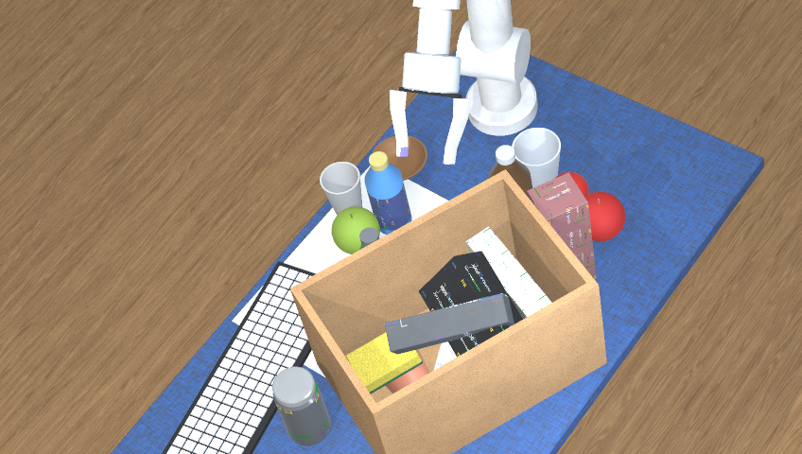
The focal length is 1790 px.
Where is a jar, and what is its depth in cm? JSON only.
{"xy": [301, 406], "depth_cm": 267.3}
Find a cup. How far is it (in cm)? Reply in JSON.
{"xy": [538, 153], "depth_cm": 299.4}
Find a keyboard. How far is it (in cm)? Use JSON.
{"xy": [247, 374], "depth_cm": 284.1}
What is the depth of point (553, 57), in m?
4.20
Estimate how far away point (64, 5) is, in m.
4.54
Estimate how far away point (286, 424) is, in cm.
272.8
